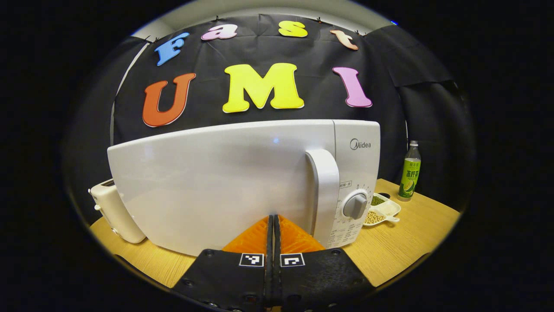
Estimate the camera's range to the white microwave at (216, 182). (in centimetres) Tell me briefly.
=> Approximately 12 cm.
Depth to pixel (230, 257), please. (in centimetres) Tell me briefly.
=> Roughly 6 cm.
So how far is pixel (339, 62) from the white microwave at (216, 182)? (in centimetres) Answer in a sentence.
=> The distance is about 81 cm.
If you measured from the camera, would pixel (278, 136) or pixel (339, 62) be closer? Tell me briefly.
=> Going with pixel (278, 136).
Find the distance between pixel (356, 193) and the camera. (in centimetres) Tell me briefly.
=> About 14 cm from the camera.
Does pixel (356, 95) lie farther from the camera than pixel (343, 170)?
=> yep
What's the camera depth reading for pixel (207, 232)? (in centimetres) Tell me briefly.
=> Looks like 14 cm.
